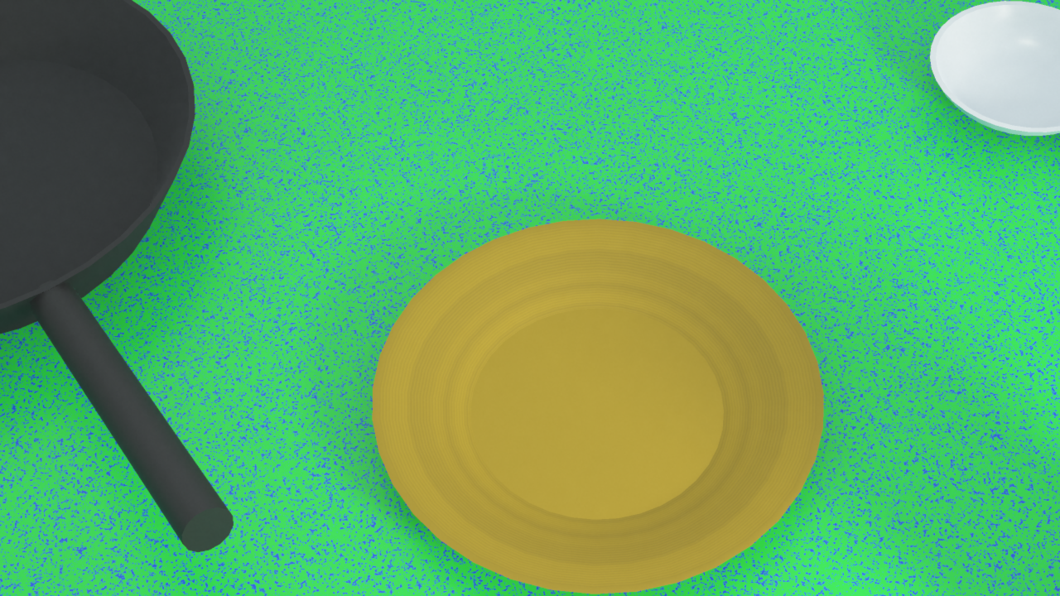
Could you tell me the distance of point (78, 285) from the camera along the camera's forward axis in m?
0.768

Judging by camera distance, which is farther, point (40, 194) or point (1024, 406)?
point (40, 194)

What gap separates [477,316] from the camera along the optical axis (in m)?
0.768

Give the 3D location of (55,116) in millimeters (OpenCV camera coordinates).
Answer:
(-251, -96, 864)

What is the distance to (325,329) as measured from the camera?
779mm

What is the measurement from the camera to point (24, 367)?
30.31 inches

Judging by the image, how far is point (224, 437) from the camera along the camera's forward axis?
0.743 m

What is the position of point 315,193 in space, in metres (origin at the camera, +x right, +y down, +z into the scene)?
(-0.109, -0.053, 0.832)

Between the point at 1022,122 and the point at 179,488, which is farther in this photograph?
the point at 1022,122

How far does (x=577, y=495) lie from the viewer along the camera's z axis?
71.5 centimetres

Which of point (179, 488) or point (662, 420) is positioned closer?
point (179, 488)

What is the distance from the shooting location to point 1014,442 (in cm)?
73.0

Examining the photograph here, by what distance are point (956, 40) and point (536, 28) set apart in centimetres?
22.5

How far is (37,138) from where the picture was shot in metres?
0.855

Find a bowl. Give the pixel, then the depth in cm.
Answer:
(1003, 65), 86.8 cm
